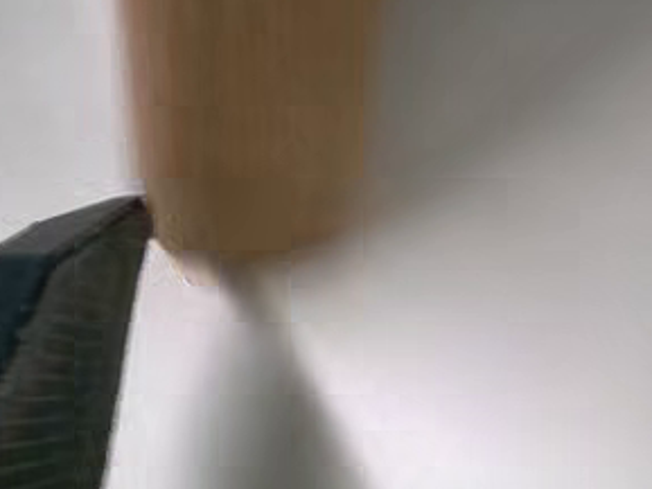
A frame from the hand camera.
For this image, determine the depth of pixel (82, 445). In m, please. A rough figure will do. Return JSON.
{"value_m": 0.08}
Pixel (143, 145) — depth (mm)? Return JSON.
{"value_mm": 115}
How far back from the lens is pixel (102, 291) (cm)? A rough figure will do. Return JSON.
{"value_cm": 9}
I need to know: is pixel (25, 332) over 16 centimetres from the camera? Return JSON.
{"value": false}
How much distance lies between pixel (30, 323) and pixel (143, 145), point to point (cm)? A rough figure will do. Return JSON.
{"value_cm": 5}
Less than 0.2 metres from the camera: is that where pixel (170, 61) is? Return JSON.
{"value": true}
